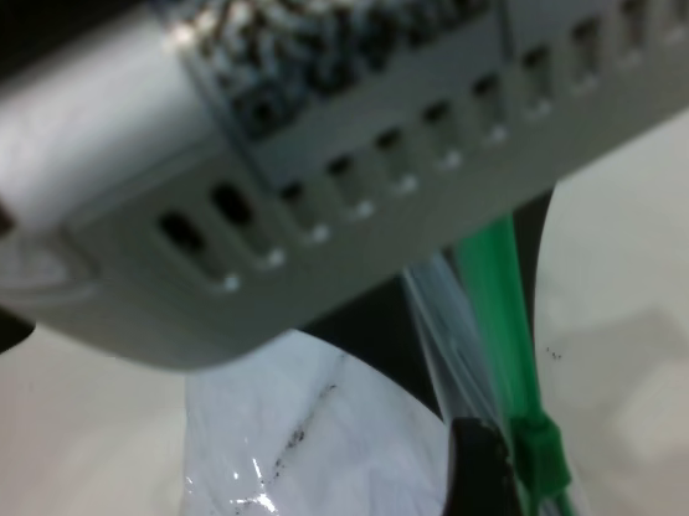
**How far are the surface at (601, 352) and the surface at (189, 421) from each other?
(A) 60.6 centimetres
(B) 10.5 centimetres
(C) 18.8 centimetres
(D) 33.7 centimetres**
C

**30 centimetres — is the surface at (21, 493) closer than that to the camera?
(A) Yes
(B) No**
B

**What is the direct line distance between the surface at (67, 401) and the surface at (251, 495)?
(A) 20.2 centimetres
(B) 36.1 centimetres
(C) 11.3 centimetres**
C

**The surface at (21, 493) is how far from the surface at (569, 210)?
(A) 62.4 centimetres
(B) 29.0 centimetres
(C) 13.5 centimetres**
B

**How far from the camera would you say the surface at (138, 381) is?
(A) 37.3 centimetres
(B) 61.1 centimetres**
A

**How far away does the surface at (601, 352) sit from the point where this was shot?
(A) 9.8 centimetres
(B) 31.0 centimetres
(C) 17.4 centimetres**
B

